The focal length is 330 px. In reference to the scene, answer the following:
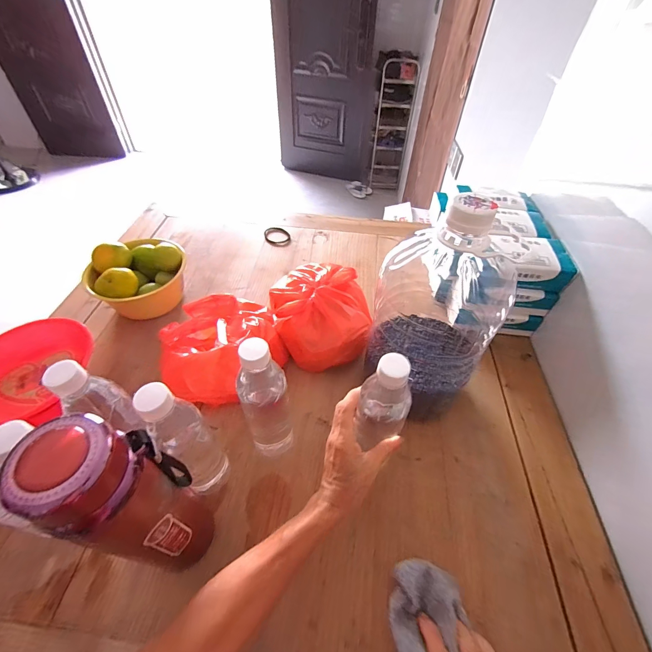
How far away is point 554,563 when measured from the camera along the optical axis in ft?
1.364

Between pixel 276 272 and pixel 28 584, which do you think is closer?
pixel 28 584

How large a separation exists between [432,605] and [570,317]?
471 millimetres

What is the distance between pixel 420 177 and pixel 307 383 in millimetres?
1629

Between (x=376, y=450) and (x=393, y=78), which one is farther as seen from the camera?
(x=393, y=78)

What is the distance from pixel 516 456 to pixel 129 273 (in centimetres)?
73.0

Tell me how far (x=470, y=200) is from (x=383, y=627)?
0.481 meters

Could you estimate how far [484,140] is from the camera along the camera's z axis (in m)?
1.310

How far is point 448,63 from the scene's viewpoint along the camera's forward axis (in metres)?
1.389

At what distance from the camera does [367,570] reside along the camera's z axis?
0.412 meters

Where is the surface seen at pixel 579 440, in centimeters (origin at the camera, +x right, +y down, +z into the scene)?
(38.6, 17.4, 50.7)

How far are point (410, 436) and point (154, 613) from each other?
39.4 cm

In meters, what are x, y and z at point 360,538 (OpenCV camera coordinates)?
(0.045, 0.276, 0.432)

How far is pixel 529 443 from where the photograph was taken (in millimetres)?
515

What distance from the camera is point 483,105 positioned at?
1.249m

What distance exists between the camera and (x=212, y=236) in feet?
2.858

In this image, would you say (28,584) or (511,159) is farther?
(511,159)

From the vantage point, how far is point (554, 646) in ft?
1.208

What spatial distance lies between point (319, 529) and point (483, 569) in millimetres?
230

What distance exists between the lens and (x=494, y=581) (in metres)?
0.407

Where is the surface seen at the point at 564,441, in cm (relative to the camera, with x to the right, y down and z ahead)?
(37.1, 18.0, 51.7)

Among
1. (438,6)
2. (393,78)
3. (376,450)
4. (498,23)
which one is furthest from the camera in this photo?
(393,78)

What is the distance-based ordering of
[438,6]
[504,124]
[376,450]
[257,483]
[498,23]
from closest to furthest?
[376,450] → [257,483] → [498,23] → [504,124] → [438,6]
